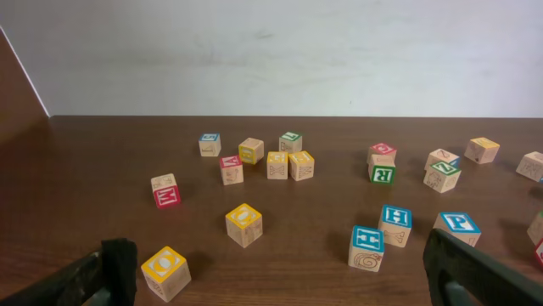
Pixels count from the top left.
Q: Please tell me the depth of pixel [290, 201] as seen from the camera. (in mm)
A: 374
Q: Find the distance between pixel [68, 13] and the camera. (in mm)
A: 534
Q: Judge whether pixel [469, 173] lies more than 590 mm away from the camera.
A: no
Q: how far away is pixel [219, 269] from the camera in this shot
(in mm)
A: 284
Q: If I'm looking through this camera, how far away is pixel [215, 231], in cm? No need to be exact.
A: 33
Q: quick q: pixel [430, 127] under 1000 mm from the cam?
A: yes
